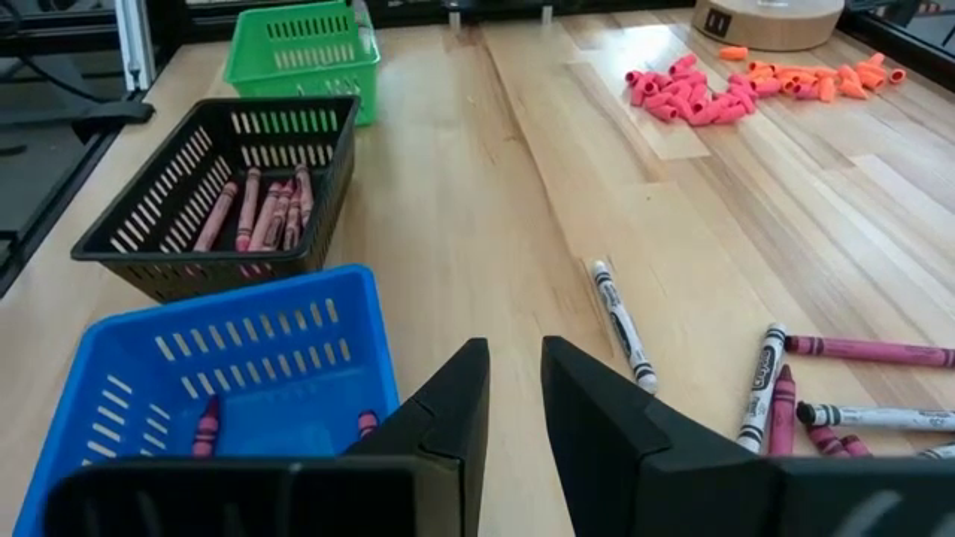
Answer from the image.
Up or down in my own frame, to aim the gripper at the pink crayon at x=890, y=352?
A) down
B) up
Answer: A) down
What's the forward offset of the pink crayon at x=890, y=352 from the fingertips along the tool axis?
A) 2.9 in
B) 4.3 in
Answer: B) 4.3 in
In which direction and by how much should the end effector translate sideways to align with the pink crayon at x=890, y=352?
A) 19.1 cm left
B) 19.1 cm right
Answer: B) 19.1 cm right
